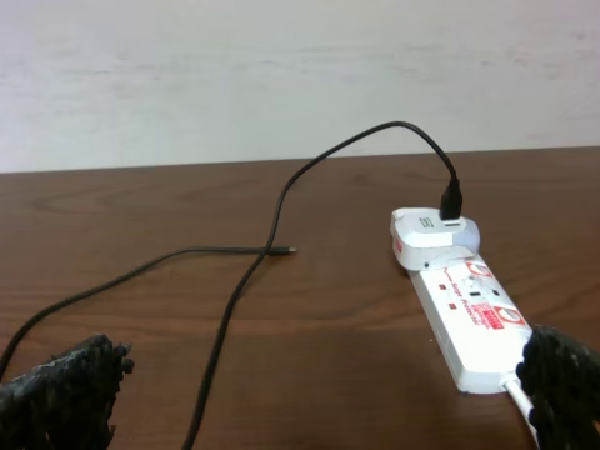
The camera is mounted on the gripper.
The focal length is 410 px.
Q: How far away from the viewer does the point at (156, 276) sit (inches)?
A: Around 15.4 inches.
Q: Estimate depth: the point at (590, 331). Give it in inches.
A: Around 12.2 inches.
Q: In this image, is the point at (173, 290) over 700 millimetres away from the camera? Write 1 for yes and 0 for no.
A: 0
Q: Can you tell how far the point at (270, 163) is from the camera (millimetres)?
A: Around 608 millimetres.
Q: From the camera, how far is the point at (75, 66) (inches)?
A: Around 21.0 inches.
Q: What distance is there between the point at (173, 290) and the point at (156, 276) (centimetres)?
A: Around 2.9 centimetres.
